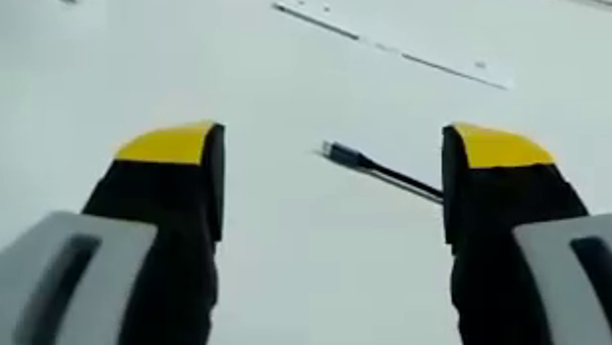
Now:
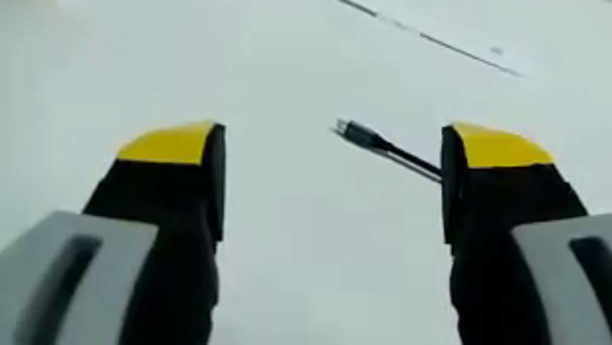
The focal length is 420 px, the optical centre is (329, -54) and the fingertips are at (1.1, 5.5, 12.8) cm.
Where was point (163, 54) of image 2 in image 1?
[150, 82]
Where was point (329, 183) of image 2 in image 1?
[320, 202]
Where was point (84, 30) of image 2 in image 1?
[73, 60]
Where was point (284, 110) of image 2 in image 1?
[270, 134]
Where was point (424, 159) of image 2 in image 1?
[410, 176]
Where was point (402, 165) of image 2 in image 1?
[388, 183]
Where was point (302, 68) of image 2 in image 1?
[286, 93]
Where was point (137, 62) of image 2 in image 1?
[125, 90]
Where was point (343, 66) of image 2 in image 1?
[327, 90]
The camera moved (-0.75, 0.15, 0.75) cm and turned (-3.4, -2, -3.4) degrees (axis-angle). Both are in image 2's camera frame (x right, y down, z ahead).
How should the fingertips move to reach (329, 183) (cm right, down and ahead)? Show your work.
Same point in image 1: (320, 202)
Lens distortion: too large to triangulate
Depth ≈ 20.1 cm
Right of the camera ≈ 0.0 cm
Down from the camera ≈ 12.8 cm
From the fingertips = (right, down, depth) - fingertips = (0.0, 12.8, 20.1) - (1.1, 5.5, 12.8) = (-1.1, 7.3, 7.3) cm
Between the fingers? no
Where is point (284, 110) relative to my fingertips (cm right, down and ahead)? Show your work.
Same point in image 1: (270, 134)
Lens distortion: too large to triangulate
Depth ≈ 25.8 cm
Right of the camera ≈ -2.9 cm
Down from the camera ≈ 10.7 cm
From the fingertips = (right, down, depth) - fingertips = (-2.9, 10.7, 25.8) - (1.1, 5.5, 12.8) = (-4.0, 5.2, 13.0) cm
Between the fingers? no
